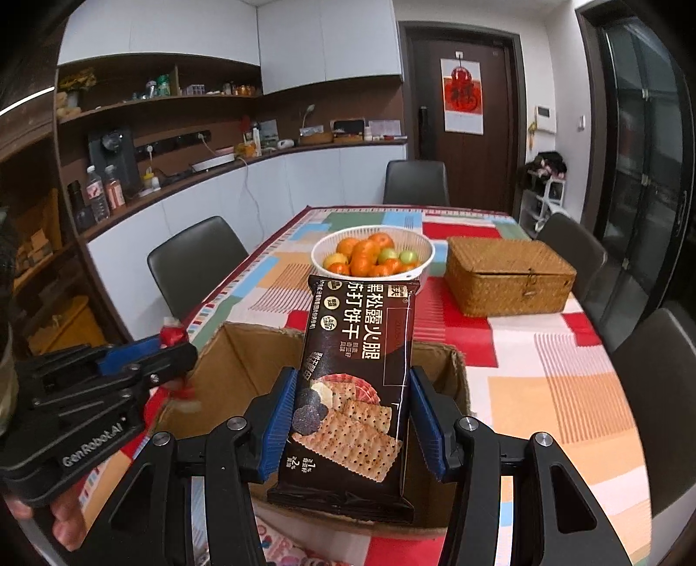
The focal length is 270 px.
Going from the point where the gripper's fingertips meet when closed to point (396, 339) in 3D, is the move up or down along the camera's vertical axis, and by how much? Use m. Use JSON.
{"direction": "up", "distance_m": 0.019}

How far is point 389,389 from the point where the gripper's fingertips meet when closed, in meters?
0.027

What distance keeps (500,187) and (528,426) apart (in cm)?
227.4

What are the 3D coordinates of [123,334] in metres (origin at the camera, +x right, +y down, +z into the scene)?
(-0.917, 0.137, 0.781)

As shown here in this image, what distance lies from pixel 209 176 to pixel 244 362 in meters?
1.195

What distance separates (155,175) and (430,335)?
1602mm

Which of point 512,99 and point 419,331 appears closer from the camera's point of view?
point 419,331

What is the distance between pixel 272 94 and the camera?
1.519 meters

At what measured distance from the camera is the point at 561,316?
41.8cm

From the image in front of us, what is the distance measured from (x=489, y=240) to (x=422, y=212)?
1.625ft

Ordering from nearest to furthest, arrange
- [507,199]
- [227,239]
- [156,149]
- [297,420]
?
[297,420], [227,239], [156,149], [507,199]

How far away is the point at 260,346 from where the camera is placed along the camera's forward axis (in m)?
0.257

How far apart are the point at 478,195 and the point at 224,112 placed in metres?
2.192

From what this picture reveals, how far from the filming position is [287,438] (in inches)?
3.71

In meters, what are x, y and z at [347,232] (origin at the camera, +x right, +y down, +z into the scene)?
(-0.010, -0.165, 0.643)

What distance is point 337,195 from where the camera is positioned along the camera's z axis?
6.098ft

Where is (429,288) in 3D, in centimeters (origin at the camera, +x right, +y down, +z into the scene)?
(16.0, -2.5, 54.0)

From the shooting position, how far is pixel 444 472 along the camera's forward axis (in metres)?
0.061

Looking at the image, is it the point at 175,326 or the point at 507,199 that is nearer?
the point at 175,326

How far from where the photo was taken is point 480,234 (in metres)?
0.765

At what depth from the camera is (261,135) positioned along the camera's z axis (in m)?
1.903

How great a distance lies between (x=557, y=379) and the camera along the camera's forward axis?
310 millimetres

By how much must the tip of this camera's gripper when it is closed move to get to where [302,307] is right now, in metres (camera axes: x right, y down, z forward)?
(-0.098, -0.022, 0.388)

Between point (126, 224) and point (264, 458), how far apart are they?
1061mm

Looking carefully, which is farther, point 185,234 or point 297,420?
point 185,234

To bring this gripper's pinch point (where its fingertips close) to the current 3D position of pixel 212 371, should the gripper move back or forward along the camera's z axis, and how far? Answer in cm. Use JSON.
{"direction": "forward", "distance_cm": 10.5}

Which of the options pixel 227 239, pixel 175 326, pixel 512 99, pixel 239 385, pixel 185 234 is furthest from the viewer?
pixel 512 99
